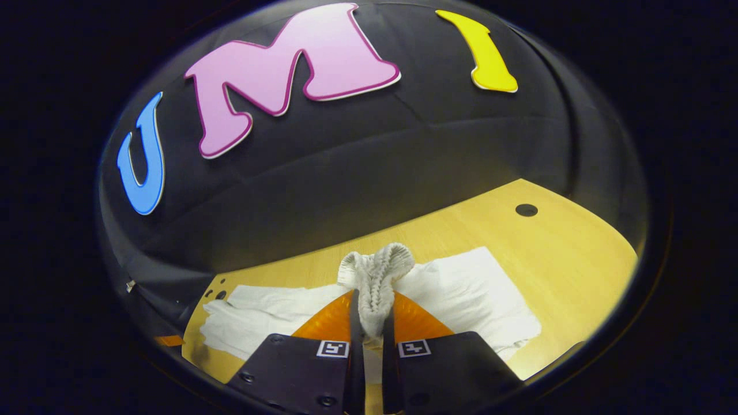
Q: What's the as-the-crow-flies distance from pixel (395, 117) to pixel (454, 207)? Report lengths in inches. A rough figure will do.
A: approx. 14 inches
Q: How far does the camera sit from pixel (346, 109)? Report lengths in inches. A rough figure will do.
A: approx. 13 inches
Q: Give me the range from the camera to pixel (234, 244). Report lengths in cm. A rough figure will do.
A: approx. 45 centimeters
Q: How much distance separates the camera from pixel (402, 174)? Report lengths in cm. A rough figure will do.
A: approx. 43 centimeters
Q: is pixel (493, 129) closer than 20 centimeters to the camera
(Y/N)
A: N
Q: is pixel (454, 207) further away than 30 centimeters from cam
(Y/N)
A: Y
